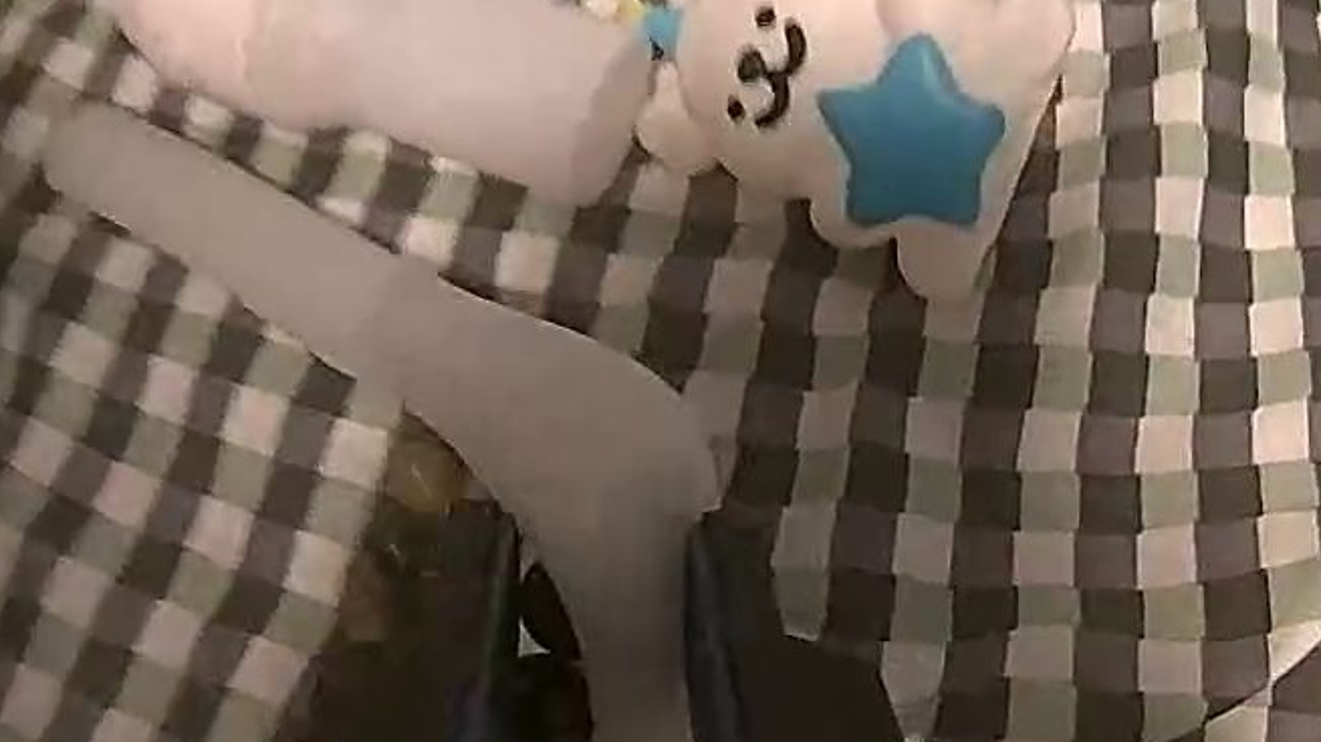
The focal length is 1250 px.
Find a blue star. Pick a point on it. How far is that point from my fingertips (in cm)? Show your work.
Where the fingertips would meet: pixel (606, 564), depth ≈ 12.9 cm
Blue star: pixel (918, 146), depth ≈ 17.4 cm
Ahead = object depth - fingertip depth = 17.4 - 12.9 = 4.5 cm
Right of the fingertips ≈ 4.5 cm
Down from the fingertips ≈ -4.7 cm
Distance = √(ahead² + right² + down²) = √(4.5² + 4.5² + (-4.7)²) = 7.9 cm
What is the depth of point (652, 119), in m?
0.215
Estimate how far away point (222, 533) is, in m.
0.191
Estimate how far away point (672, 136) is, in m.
0.215
